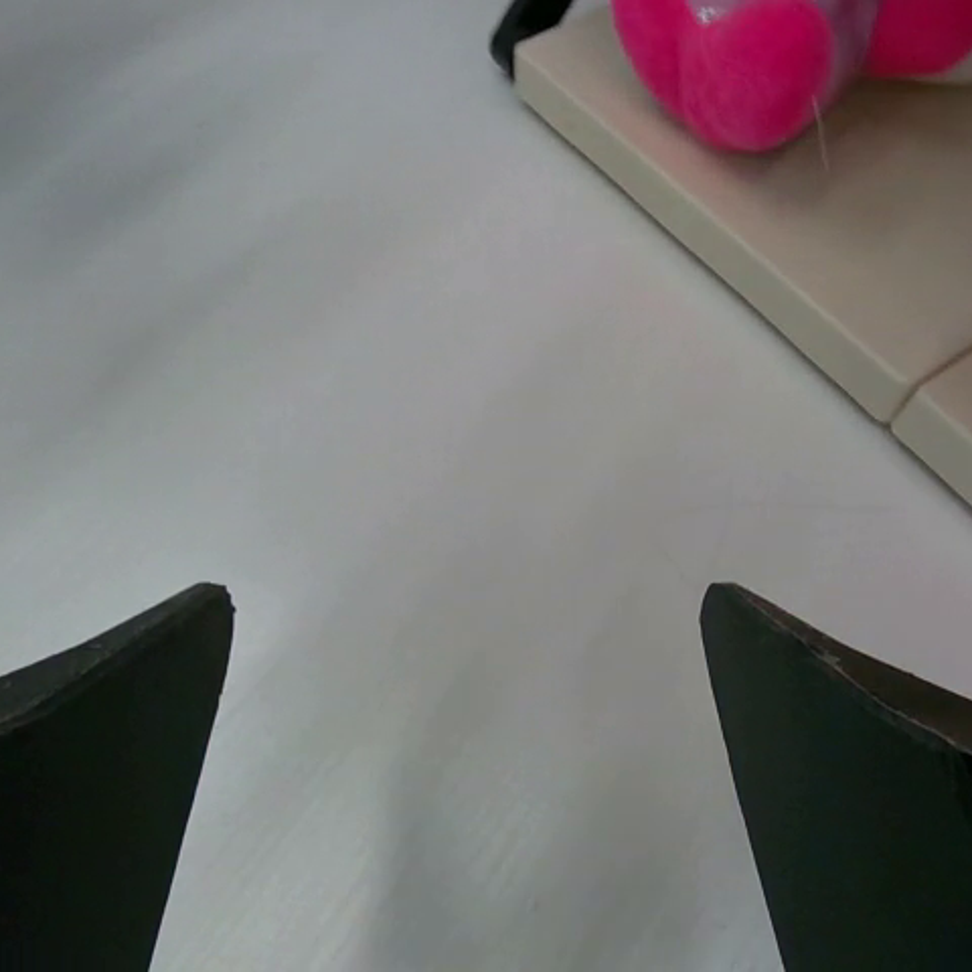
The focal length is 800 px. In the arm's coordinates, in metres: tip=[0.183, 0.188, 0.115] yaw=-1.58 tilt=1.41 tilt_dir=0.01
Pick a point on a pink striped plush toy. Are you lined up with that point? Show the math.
Pink striped plush toy: pixel (744, 71)
Where the gripper would land if lowered straight down: (506, 734)
Gap right in the picture ≈ 0.083 m
Gap up in the picture ≈ 0.185 m
Picture right, in the arm's axes = (cos(yaw), sin(yaw)) = (cos(-1.58), sin(-1.58)) = (-0.009, -1.000)
Picture up, in the arm's axes = (-sin(yaw), cos(yaw)) = (1.000, -0.009)
Move = gap right × picture right + gap up × picture up = 0.083 × (-0.009, -1.000) + 0.185 × (1.000, -0.009) = (0.184, -0.085) m
New position = tip + move = (0.183, 0.188) + (0.184, -0.085) = (0.367, 0.103) m
Distance to move = √(0.184² + (-0.085)²) = 0.203 m
Lined up (within 0.02 m)? 0.203 ≥ 0.02, so no
